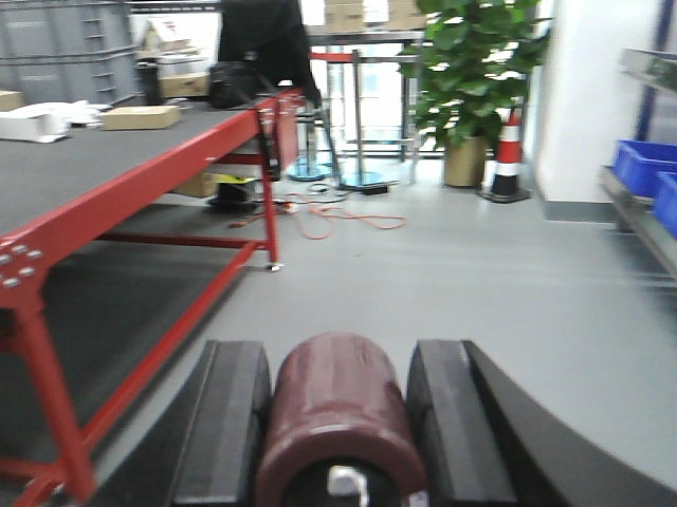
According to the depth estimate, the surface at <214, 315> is 2.16 m from the camera.
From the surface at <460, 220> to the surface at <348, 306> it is 0.97 m.
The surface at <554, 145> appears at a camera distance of 2.60 m.
